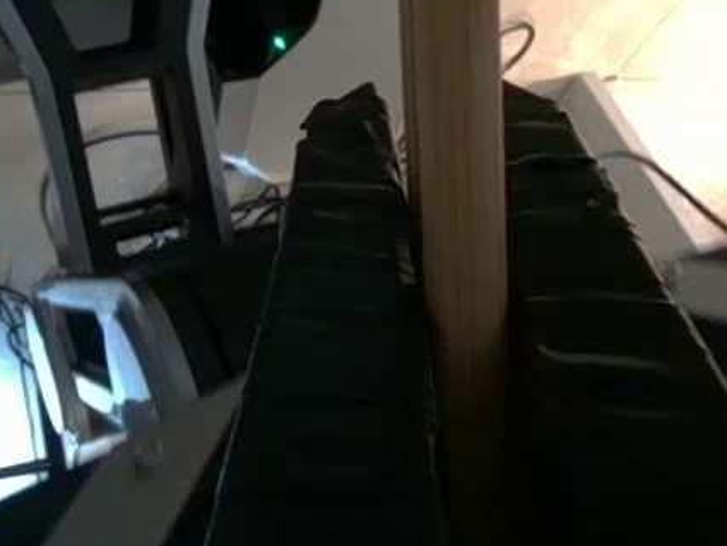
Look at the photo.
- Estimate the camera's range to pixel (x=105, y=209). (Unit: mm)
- 808 mm
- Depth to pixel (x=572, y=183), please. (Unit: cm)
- 11.9 cm
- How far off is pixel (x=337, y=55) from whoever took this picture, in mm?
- 879 mm
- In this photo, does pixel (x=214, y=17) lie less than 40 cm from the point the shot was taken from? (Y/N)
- N
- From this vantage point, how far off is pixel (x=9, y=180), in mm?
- 1203 mm
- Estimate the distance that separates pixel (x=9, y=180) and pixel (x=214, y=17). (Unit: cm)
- 45.9 cm
